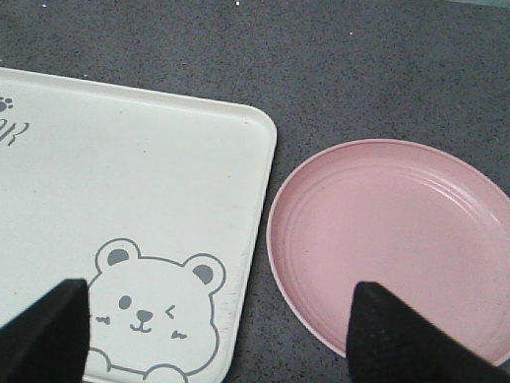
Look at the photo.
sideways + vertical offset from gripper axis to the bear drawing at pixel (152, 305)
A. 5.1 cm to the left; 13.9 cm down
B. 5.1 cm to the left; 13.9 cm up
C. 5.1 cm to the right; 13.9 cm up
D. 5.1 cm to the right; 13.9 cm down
A. 5.1 cm to the left; 13.9 cm down
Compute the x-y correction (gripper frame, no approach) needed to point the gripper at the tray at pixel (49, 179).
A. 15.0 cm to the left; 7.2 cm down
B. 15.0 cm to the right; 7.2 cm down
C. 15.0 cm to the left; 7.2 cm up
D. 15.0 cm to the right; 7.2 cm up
A. 15.0 cm to the left; 7.2 cm down
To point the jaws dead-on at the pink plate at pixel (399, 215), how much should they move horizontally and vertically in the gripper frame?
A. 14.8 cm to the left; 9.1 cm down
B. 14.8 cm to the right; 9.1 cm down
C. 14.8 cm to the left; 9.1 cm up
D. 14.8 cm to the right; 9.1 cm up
B. 14.8 cm to the right; 9.1 cm down
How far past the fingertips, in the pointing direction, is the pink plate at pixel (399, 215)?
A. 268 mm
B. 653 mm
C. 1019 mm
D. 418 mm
A. 268 mm
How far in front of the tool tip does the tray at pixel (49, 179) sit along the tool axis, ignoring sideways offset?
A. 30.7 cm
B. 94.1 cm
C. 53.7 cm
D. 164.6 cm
A. 30.7 cm
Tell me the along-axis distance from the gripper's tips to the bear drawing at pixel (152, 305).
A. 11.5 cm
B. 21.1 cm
B. 21.1 cm
